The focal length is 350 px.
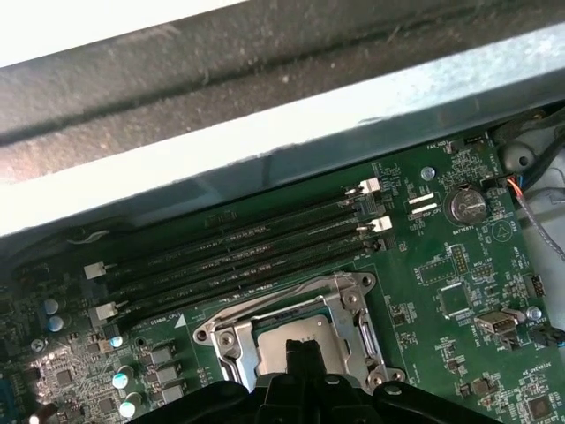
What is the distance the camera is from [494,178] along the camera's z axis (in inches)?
7.71

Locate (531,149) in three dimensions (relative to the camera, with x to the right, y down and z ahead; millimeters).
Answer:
(158, -42, 219)

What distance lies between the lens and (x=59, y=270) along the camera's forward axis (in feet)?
0.602

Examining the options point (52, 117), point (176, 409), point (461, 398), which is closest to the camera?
point (52, 117)

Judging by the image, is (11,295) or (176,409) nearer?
(176,409)

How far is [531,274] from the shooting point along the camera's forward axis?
0.650 feet

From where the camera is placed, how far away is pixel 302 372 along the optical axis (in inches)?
4.45

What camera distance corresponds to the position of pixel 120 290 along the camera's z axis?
179 mm

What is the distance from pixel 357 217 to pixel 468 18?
0.487 ft

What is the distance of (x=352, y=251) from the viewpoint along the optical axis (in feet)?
0.624

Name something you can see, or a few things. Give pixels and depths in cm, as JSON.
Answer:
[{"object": "case wall", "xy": [282, 150], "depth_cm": 4.4}]

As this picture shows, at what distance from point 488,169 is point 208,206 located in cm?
16.1

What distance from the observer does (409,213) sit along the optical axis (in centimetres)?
19.6

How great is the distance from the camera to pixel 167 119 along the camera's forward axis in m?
0.042

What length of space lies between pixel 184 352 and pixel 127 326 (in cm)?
3.3

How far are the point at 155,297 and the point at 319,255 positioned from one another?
0.090 meters

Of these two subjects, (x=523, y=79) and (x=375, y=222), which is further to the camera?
(x=375, y=222)

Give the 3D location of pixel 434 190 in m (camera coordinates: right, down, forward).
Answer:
(0.086, -0.015, 0.198)
